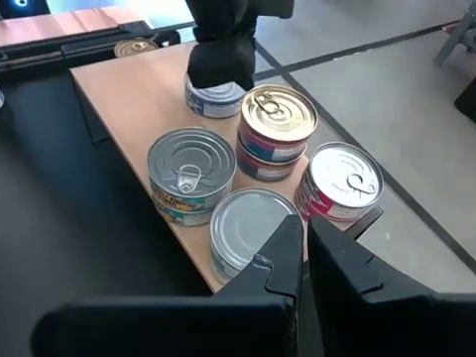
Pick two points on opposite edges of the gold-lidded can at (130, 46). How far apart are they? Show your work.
Actual span: about 8.0 cm
Opposite edges: (114, 50), (153, 42)
Span in pixels = sqrt((153 - 114)^2 + (50 - 42)^2) = 40 px
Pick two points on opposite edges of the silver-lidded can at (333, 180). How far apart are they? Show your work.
Actual span: about 8.8 cm
Opposite edges: (302, 178), (382, 185)
Span in pixels = sqrt((382 - 302)^2 + (185 - 178)^2) = 80 px
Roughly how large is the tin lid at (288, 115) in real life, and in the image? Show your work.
Actual span: about 8.4 cm
Opposite edges: (243, 102), (316, 124)
Span in pixels = sqrt((316 - 243)^2 + (124 - 102)^2) = 76 px
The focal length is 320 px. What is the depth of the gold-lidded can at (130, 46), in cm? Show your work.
Distance from the camera = focal length * actual span / span in pixels = 320 * 8.0 / 40 = 64.0 cm
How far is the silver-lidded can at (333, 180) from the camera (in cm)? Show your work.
Distance from the camera = focal length * actual span / span in pixels = 320 * 8.8 / 80 = 35.2 cm
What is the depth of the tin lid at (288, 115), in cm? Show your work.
Distance from the camera = focal length * actual span / span in pixels = 320 * 8.4 / 76 = 35.4 cm
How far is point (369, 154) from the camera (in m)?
1.879
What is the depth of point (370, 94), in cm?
222.5
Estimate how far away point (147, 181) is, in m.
0.364
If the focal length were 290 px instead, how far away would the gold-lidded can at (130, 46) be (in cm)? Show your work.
Distance from the camera = focal length * actual span / span in pixels = 290 * 8.0 / 40 = 58.0 cm
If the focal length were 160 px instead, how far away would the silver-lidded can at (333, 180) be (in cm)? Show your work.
Distance from the camera = focal length * actual span / span in pixels = 160 * 8.8 / 80 = 17.6 cm
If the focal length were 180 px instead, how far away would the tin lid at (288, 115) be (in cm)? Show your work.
Distance from the camera = focal length * actual span / span in pixels = 180 * 8.4 / 76 = 19.9 cm
